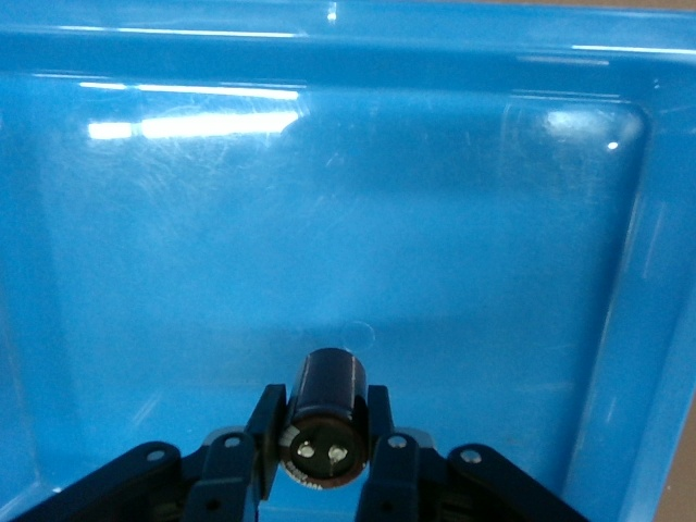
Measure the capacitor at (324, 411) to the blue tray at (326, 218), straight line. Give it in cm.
I'd say 8.4 cm.

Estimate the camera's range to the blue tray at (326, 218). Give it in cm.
The camera is 18.3 cm from the blue tray at (326, 218).

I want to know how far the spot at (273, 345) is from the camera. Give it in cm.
Somewhere near 20.2 cm.

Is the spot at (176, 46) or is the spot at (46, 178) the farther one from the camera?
The spot at (46, 178) is deeper.

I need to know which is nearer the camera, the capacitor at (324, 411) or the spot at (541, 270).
Going with the capacitor at (324, 411).

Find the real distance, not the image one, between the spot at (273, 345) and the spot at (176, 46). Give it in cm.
13.0 cm

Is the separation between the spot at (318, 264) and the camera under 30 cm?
yes

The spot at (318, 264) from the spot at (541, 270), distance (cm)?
~9.9 cm

